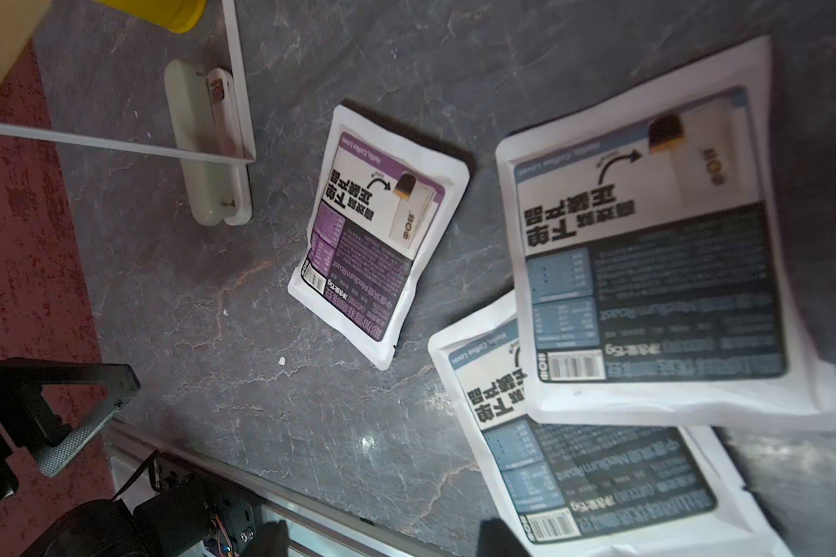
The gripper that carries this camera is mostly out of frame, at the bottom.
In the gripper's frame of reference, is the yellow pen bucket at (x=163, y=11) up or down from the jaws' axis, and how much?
It's 15.4 cm up.
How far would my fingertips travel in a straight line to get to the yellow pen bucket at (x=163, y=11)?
Close to 36.6 cm.
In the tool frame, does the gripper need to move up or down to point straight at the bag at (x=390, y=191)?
It's up.
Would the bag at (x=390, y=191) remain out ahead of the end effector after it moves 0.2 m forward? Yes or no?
No
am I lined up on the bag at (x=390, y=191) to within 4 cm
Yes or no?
No
